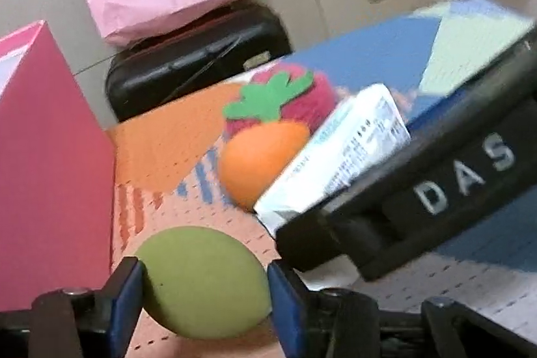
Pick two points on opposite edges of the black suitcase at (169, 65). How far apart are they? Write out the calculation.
True size ≈ 34.5 cm
Edges: (105, 92), (280, 20)
Size in the image = √((280 - 105)² + (92 - 20)²) = 189 px
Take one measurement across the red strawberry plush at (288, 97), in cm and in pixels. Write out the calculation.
True size ≈ 5.6 cm
Edges: (239, 99), (337, 96)
Size in the image = √((337 - 239)² + (99 - 96)²) = 98 px
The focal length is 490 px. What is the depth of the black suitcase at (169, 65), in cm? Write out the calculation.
Depth = focal length · true size / size in the image = 490 · 34.5 / 189 = 89.4 cm
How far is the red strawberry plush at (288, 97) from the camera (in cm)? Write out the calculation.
Depth = focal length · true size / size in the image = 490 · 5.6 / 98 = 28.0 cm
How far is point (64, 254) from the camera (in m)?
0.20
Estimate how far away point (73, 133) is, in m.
0.28
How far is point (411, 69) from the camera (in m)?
0.30
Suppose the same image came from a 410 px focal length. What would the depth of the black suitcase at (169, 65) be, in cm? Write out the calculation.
Depth = focal length · true size / size in the image = 410 · 34.5 / 189 = 74.8 cm
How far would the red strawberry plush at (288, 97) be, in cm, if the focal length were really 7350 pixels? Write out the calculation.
Depth = focal length · true size / size in the image = 7350 · 5.6 / 98 = 420.0 cm
